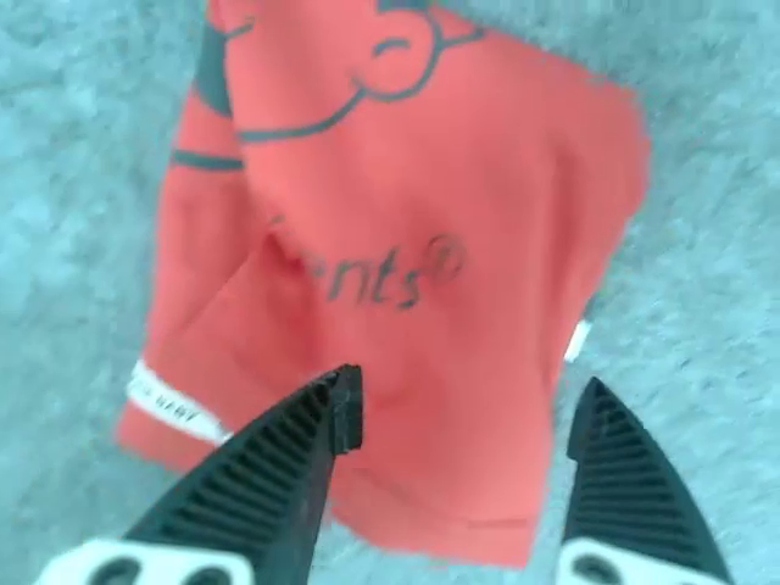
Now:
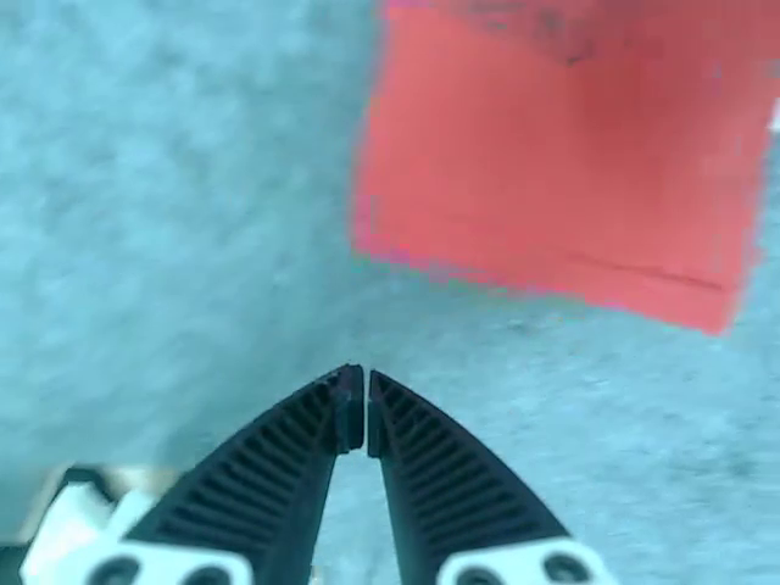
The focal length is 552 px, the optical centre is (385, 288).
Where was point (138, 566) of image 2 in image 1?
on the gripper
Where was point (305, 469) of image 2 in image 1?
on the gripper
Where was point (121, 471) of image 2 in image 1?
out of view
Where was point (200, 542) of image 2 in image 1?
on the gripper
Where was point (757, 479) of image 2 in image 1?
out of view
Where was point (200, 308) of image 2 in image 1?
out of view
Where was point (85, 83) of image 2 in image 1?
out of view
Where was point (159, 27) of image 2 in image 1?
out of view
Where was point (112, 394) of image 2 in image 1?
out of view
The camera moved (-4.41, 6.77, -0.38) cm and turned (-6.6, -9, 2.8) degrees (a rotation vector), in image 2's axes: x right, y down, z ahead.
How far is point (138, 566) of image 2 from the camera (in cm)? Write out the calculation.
Same point in image 1: it moves with the camera, so can't triangulate
Depth ~ 7.1 cm
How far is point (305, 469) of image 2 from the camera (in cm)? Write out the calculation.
Same point in image 1: it moves with the camera, so can't triangulate
Depth ~ 9.7 cm
